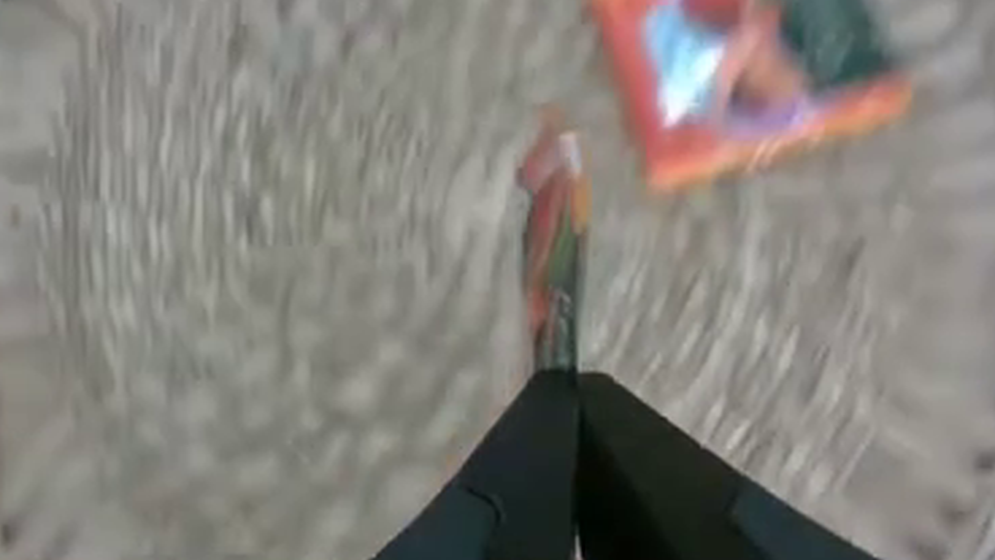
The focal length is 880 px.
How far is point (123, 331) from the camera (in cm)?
25.4
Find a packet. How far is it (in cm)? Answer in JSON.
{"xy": [758, 71], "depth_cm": 25.6}
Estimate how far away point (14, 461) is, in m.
0.249
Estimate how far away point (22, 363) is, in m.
0.254
